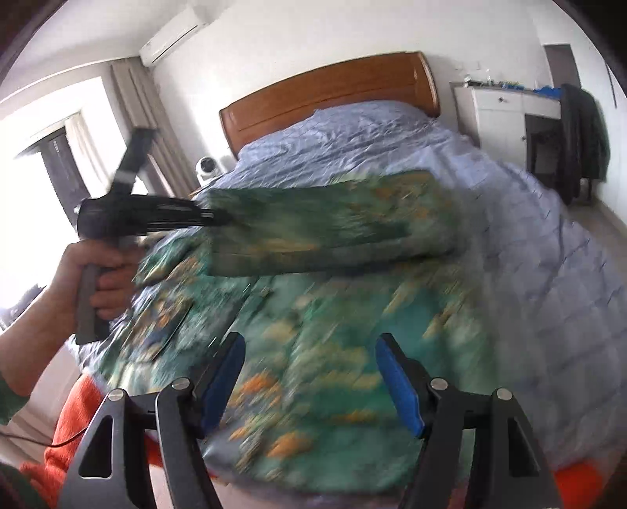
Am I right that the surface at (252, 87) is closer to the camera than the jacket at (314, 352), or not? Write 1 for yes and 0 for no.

0

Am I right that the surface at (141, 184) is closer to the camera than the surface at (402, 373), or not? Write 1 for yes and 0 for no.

0

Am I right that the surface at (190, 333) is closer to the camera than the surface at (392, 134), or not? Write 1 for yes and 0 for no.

1

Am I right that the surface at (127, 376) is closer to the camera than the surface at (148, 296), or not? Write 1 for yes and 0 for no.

1

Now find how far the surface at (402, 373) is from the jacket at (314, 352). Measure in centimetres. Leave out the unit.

12.5

